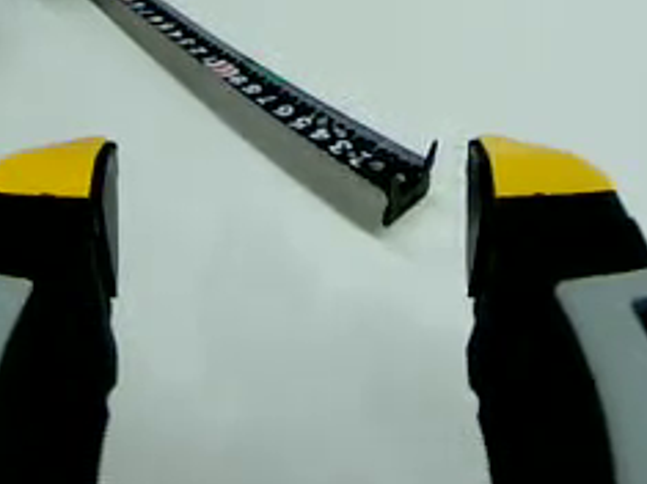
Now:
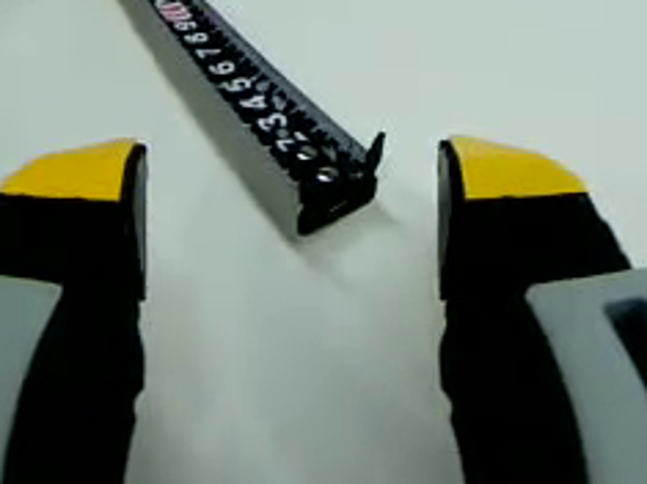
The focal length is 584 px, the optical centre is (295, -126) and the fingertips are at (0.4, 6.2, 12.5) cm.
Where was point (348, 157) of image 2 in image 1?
[408, 164]
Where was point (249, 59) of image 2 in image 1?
[304, 101]
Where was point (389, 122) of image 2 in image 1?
[434, 133]
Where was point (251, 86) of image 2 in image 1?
[313, 122]
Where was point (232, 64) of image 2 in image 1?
[291, 107]
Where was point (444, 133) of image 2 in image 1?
[474, 135]
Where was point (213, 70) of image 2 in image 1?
[276, 113]
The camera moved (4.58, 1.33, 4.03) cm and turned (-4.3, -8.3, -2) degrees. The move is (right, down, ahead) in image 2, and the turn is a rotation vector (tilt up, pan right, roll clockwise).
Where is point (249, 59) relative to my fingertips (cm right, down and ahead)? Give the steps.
In image 1: (304, 101)
Lens distortion: small
Without the rotation = (304, 101) rotated by (4.3, 8.3, 2) degrees = (381, 56)
Parallax in x = 381 - 249 = 132 px
Pixels from centre = 381 - 295 = 86 px
Depth = (focal length · move right - pixels from centre · move ahead) / parallax = (584 · 4.58 - 86 · 4.03) / 132 = (2674.72 - 346.58) / 132 = 2328.14 / 132 = 17.6 cm
Right of the camera ≈ -1.4 cm
Down from the camera ≈ 5.8 cm
From the fingertips = (right, down, depth) - fingertips = (-1.4, 5.8, 17.6) - (0.4, 6.2, 12.5) = (-1.8, -0.4, 5.1) cm
If I closed now, would that point be between the fingertips? no
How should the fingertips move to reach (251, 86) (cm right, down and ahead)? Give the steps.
In image 1: (313, 122)
Lens distortion: large, but it mostly cancels out here
Without the rotation = (313, 122) rotated by (4.3, 8.3, 2) degrees = (389, 77)
Parallax in x = 389 - 251 = 138 px
Pixels from centre = 389 - 295 = 94 px
Depth = (focal length · move right - pixels from centre · move ahead) / parallax = (584 · 4.58 - 94 · 4.03) / 138 = (2674.72 - 378.82) / 138 = 2295.9 / 138 = 16.6 cm
Right of the camera ≈ -1.3 cm
Down from the camera ≈ 6.4 cm
From the fingertips = (right, down, depth) - fingertips = (-1.3, 6.4, 16.6) - (0.4, 6.2, 12.5) = (-1.7, 0.2, 4.1) cm
If I closed now, would that point be between the fingertips? no
